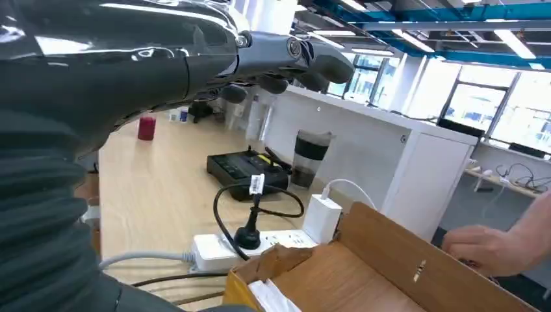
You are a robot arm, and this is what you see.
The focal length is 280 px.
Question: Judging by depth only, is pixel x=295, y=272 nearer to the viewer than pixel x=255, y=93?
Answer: Yes.

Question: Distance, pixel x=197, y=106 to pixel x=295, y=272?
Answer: 1.021 metres.

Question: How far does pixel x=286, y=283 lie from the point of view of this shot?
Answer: 0.314 metres.

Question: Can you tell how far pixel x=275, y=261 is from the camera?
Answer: 0.311 metres.

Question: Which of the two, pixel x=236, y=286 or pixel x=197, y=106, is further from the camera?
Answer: Pixel x=197, y=106.

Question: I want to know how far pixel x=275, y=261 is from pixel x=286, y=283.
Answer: 0.028 metres.

